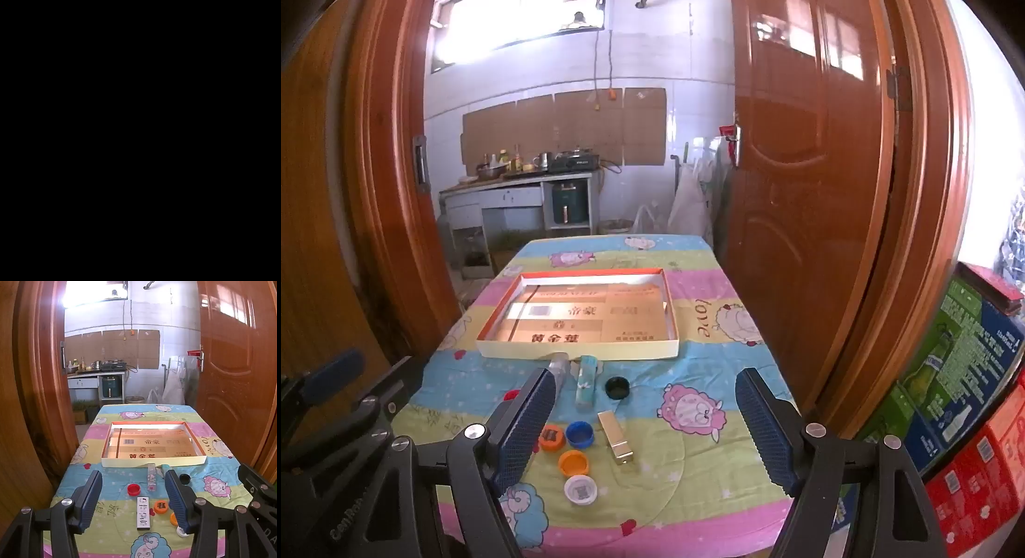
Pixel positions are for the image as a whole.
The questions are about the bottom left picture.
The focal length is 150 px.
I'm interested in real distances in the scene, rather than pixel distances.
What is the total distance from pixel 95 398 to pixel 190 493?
7.313 feet

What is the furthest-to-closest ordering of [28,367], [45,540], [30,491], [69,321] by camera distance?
[69,321] > [28,367] > [30,491] > [45,540]

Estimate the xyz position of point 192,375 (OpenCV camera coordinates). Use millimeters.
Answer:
(710, -593, 1788)

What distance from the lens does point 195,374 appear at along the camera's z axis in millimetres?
1753

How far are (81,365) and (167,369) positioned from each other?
1.390 m

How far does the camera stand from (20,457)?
205 mm

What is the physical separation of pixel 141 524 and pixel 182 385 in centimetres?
167.3

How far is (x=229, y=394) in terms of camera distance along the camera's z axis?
2.609 ft

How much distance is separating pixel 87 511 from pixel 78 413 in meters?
2.107

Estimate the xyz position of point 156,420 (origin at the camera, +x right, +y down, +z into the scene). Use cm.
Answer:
(8.0, 0.3, 66.2)

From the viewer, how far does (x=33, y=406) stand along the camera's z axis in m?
0.284

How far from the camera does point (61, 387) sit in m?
0.352

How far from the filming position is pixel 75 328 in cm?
193.3

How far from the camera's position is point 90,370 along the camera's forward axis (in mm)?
1812

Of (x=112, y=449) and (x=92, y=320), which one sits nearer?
(x=112, y=449)

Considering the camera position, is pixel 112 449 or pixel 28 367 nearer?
pixel 28 367

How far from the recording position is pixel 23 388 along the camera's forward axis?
0.855 ft
